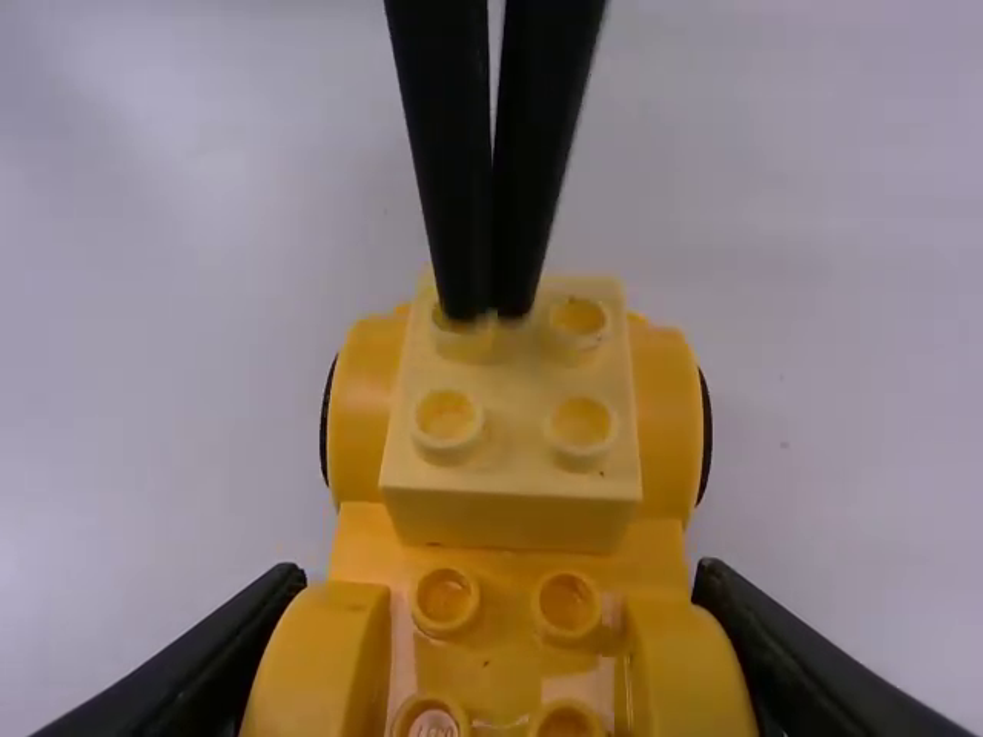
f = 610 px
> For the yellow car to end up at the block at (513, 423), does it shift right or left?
right
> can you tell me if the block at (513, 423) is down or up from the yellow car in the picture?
up
